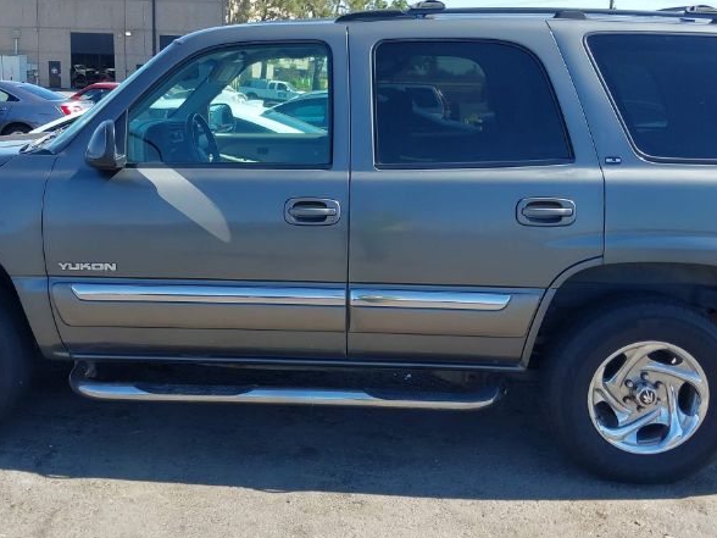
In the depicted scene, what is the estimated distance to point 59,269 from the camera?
3.69 meters

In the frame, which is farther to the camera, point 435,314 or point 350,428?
point 350,428

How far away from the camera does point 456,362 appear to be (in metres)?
3.84

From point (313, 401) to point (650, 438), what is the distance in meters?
1.54

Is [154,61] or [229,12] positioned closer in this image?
[154,61]

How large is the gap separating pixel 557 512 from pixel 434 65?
201cm

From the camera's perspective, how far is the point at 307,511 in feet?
11.6

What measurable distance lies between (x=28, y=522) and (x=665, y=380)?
277 centimetres

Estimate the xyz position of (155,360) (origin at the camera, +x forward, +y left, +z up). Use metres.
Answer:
(3.91, 0.95, -0.43)

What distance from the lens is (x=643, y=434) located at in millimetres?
3911

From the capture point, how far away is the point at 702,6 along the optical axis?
4.12 meters

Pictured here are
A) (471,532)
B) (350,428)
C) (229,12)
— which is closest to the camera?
(471,532)

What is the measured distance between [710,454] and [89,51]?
4367cm

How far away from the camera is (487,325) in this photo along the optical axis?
12.1 ft

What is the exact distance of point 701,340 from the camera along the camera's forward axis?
3715 mm

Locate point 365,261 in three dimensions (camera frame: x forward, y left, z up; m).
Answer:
(3.62, -0.03, 0.03)

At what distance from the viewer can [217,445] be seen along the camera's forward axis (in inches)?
162

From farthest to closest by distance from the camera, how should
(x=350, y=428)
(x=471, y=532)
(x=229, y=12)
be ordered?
(x=229, y=12)
(x=350, y=428)
(x=471, y=532)

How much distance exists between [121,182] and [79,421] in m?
1.40

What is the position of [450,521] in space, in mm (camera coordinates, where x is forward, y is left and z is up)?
(3519, -375, -1035)

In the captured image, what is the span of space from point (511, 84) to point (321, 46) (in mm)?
870

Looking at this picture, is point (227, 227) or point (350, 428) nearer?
point (227, 227)

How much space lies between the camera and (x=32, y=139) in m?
4.21
